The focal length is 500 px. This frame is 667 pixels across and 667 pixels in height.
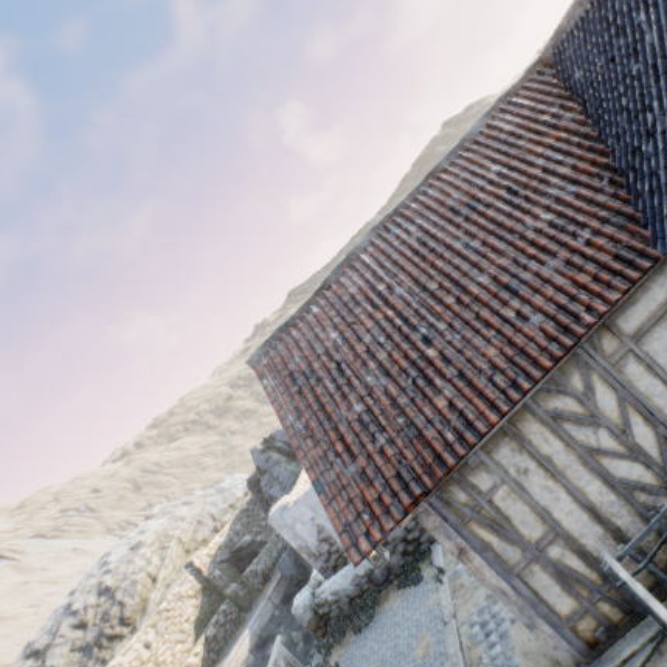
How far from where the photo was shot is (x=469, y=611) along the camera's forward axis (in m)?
9.30

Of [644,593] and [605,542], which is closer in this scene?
[644,593]

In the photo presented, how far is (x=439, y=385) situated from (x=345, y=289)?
2.88 m

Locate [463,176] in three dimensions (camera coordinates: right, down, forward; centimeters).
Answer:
(229, -277, 833)

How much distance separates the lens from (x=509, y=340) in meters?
6.43

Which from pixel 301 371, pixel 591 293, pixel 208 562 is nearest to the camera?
pixel 591 293

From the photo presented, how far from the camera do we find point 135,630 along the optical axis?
82.8 ft

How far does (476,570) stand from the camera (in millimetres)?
6380

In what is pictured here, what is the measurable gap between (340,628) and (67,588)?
69.7 metres

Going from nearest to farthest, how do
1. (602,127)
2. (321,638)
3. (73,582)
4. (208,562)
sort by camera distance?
(602,127) → (321,638) → (208,562) → (73,582)

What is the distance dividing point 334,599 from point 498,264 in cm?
1026

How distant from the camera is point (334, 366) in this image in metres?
8.20

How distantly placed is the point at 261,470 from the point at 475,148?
20337 millimetres

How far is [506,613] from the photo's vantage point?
27.6 feet

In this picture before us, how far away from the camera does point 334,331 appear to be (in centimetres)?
859

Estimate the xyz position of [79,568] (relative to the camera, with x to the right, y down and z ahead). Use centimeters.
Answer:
(-3585, 3311, 7646)

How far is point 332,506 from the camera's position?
22.9ft

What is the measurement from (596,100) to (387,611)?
11.3 metres

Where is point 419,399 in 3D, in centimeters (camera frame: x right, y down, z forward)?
(122, 88, 688)

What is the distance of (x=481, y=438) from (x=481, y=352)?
3.73 ft

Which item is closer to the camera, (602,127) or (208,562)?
(602,127)

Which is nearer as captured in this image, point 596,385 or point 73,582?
point 596,385

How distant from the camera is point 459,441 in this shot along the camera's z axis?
6.27m
